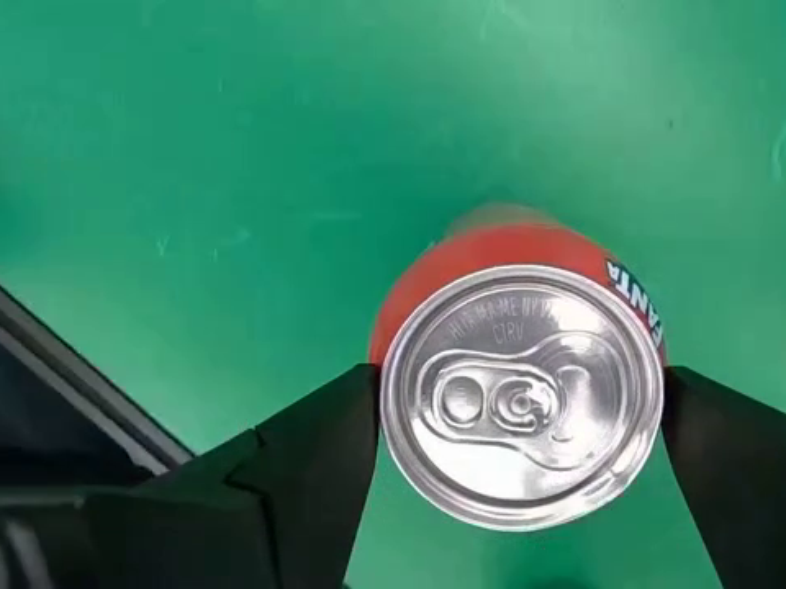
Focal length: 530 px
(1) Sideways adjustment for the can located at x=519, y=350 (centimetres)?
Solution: left by 0.2
